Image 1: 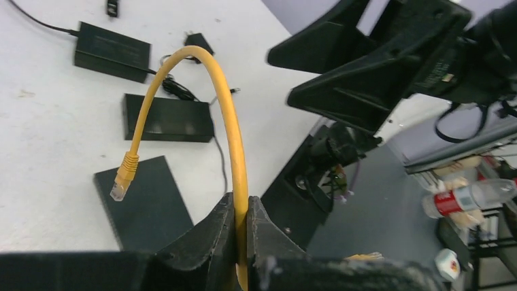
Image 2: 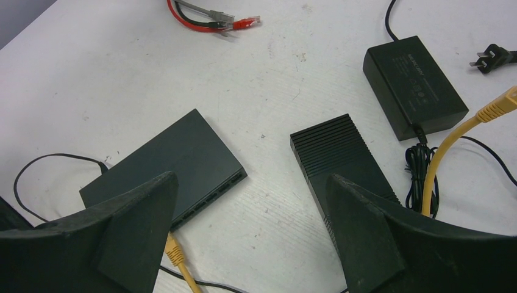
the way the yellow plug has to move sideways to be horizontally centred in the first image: right.
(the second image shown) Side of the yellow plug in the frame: left.
